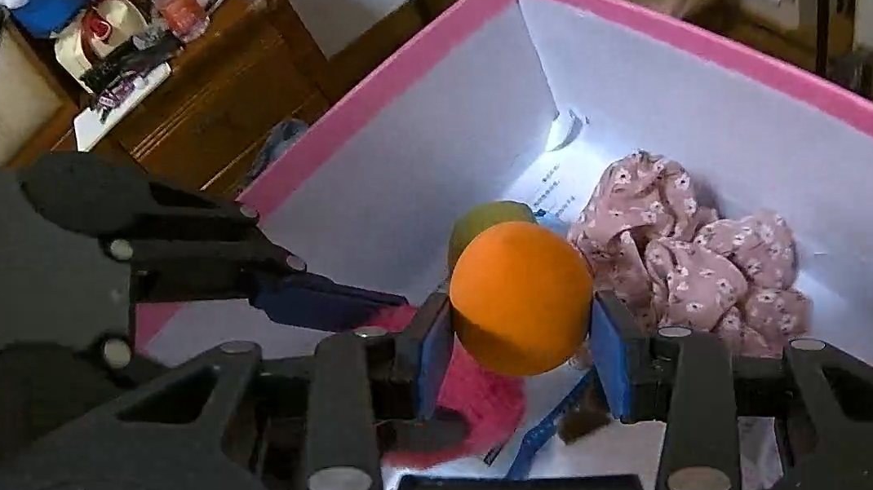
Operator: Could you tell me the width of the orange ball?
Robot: approx. 0.034 metres
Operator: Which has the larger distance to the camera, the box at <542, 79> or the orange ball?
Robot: the box
